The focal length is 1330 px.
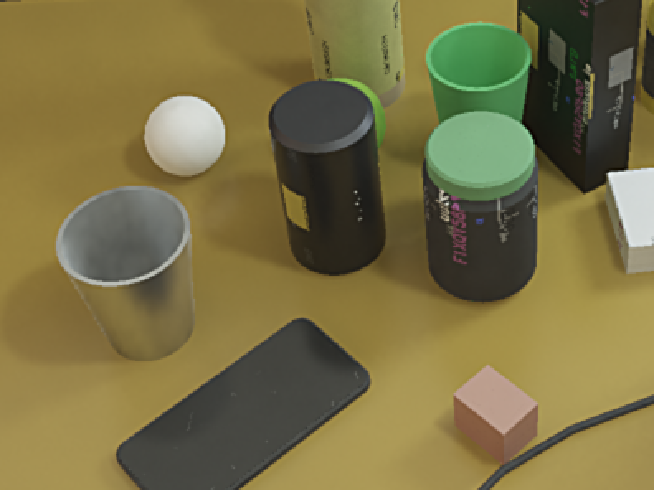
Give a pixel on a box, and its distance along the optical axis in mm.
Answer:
(578, 51), 835 mm

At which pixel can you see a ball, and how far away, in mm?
(184,136), 926 mm

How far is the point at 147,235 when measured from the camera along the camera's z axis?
0.859 metres

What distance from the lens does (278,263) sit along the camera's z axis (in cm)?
90.3

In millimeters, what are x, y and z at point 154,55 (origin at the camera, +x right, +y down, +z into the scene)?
(-138, -151, 1062)

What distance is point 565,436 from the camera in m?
0.786

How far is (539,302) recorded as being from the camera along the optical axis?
0.859m

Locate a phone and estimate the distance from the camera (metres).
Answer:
(241, 421), 0.812 metres

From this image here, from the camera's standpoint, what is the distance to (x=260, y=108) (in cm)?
100.9

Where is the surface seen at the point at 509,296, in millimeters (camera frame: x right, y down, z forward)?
(117, 33, 856)

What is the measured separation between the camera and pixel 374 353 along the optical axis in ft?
2.773

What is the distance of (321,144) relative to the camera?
2.626ft

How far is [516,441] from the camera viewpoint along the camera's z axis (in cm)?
77.6
